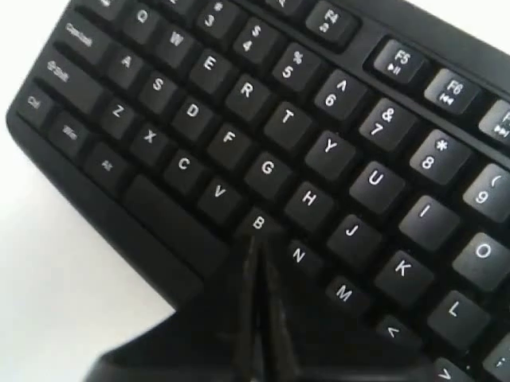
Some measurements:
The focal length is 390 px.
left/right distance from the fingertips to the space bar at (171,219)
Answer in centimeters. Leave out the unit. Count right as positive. -3.5
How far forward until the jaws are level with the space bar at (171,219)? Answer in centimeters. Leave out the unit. 4.2
